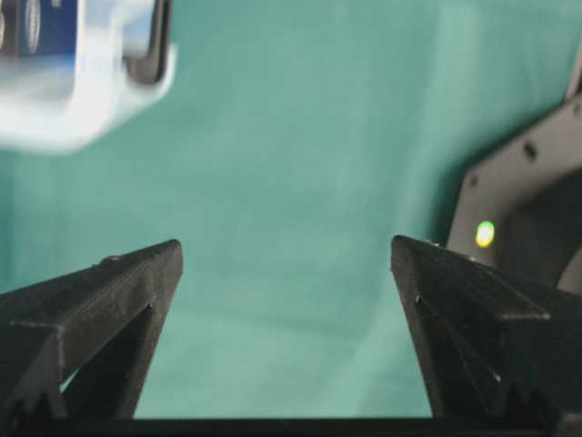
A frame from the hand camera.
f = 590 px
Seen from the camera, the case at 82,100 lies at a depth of 23.7 centimeters.
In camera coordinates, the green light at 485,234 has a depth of 39.9 centimeters.
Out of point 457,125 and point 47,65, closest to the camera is point 47,65.
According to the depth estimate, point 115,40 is 22.8 centimeters from the camera.
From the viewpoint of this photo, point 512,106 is 39.4 centimeters away.
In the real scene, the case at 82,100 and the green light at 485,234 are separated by 27.5 centimeters, point to point.
